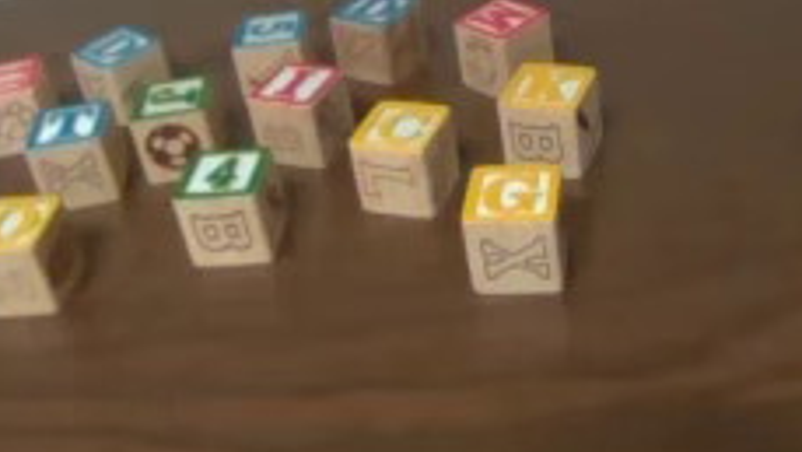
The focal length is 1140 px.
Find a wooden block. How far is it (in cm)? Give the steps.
Position in the image: (408, 134)
Edge pixels: (404, 103), (404, 215)
Size in the image = 215 − 103 = 112 px
Physical size ≈ 4.0 cm
Depth = focal length × physical size / size in the image = 1140 × 4.0 / 112 = 40.7 cm
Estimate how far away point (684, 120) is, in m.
0.441
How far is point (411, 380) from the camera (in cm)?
34.2
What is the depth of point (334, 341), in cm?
36.2
